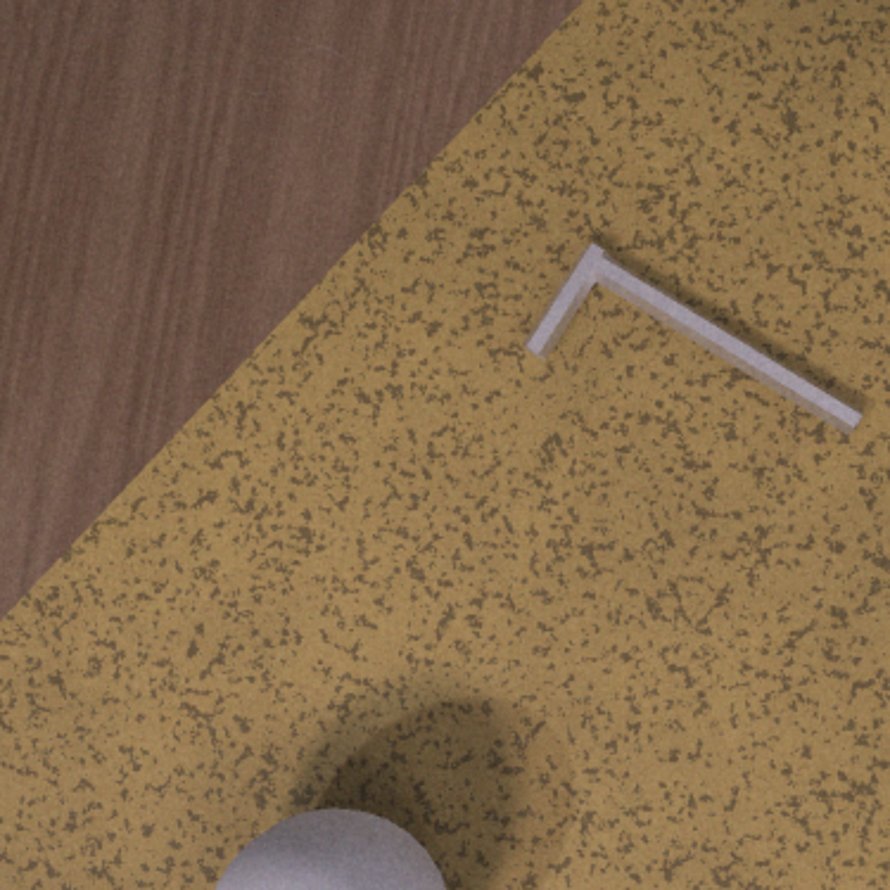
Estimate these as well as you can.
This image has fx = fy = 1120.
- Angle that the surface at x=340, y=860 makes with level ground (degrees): 54 degrees
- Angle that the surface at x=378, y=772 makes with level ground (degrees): 0 degrees
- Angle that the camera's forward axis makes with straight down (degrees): 11 degrees
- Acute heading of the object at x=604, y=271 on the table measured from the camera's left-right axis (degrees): 33 degrees
